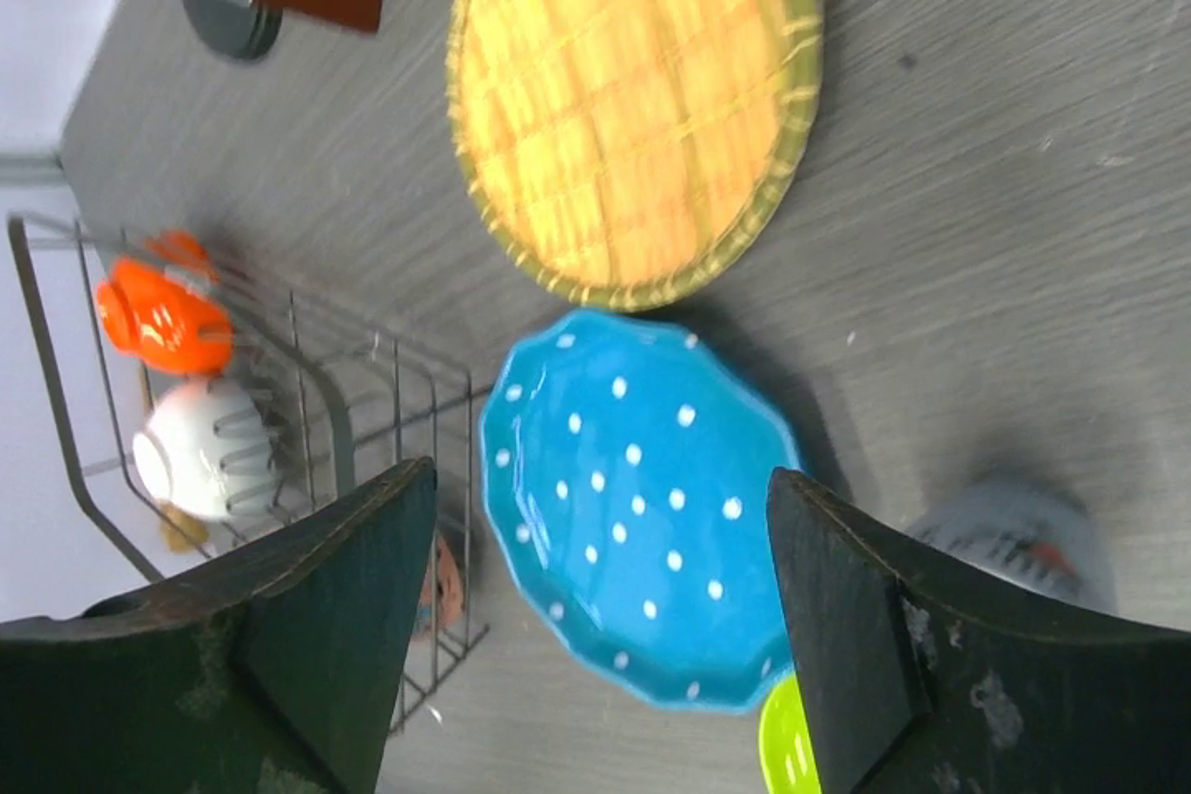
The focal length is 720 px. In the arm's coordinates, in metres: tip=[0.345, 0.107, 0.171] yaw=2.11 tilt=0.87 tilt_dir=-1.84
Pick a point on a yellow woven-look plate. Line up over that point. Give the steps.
Yellow woven-look plate: pixel (634, 103)
Where the gripper would land: (868, 350)
Error right in the picture ≈ -0.099 m
Error up in the picture ≈ 0.090 m
Picture right, in the arm's axes = (cos(yaw), sin(yaw)) = (cos(2.11), sin(2.11)) = (-0.513, 0.858)
Picture up, in the arm's axes = (-sin(yaw), cos(yaw)) = (-0.858, -0.513)
Move = error right * picture right + error up * picture up = -0.099 * (-0.513, 0.858) + 0.090 * (-0.858, -0.513) = (-0.026, -0.131) m
Target = tip + move = (0.345, 0.107) + (-0.026, -0.131) = (0.319, -0.024) m
Length of the move = sqrt((-0.026)^2 + (-0.131)^2) = 0.134 m
Lined up before the move (within 0.02 m)? 0.134 >= 0.02, so no
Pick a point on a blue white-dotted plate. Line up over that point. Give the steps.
Blue white-dotted plate: pixel (634, 445)
Where the gripper would land: (868, 350)
Error right in the picture ≈ -0.101 m
Error up in the picture ≈ -0.060 m
Picture right, in the arm's axes = (cos(yaw), sin(yaw)) = (cos(2.11), sin(2.11)) = (-0.513, 0.858)
Picture up, in the arm's axes = (-sin(yaw), cos(yaw)) = (-0.858, -0.513)
Move = error right * picture right + error up * picture up = -0.101 * (-0.513, 0.858) + (-0.060) * (-0.858, -0.513) = (0.103, -0.056) m
Target = tip + move = (0.345, 0.107) + (0.103, -0.056) = (0.448, 0.051) m
Length of the move = sqrt(0.103^2 + (-0.056)^2) = 0.117 m
Lined up before the move (within 0.02 m)? 0.117 >= 0.02, so no
